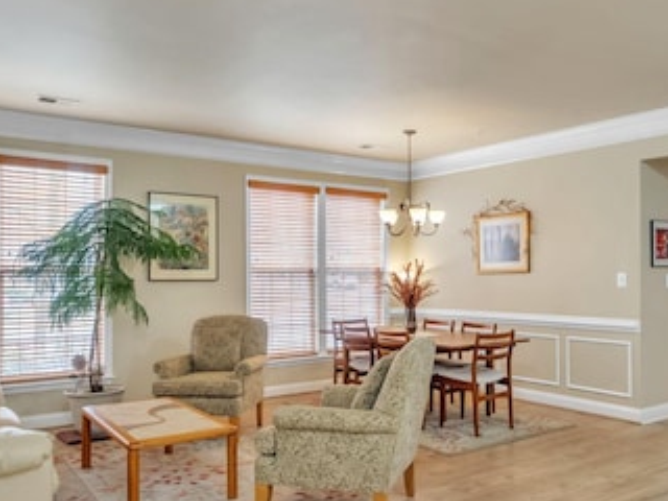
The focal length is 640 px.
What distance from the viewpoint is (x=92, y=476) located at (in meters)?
4.23

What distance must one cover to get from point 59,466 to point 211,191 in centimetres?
304

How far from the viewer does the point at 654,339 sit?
5.50m

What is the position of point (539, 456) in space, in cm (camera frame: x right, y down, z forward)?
(150, 150, 446)

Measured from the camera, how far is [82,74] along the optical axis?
14.9 feet

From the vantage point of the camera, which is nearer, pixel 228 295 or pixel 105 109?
pixel 105 109

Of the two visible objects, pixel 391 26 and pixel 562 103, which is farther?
pixel 562 103

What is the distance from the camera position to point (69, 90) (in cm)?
496

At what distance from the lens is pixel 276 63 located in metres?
4.25

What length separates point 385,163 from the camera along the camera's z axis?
7.67 m

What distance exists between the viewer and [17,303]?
5644 millimetres

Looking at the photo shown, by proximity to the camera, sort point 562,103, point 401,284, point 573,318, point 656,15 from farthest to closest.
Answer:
1. point 401,284
2. point 573,318
3. point 562,103
4. point 656,15

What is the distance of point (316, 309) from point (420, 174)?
2113 millimetres

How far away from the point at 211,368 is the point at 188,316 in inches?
36.6

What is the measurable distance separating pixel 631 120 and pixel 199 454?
450 cm

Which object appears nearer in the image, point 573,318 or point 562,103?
point 562,103

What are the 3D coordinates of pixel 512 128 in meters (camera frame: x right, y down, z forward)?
(1.68, -1.13, 5.92)

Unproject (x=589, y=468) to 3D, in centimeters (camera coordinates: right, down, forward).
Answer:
(175, 149, 416)

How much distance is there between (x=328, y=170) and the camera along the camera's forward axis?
24.1 ft

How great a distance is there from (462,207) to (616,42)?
3.58 meters

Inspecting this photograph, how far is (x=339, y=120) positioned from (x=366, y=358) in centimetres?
232

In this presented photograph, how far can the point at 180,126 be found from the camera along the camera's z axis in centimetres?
603

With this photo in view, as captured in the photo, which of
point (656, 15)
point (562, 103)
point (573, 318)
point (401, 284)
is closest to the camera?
point (656, 15)
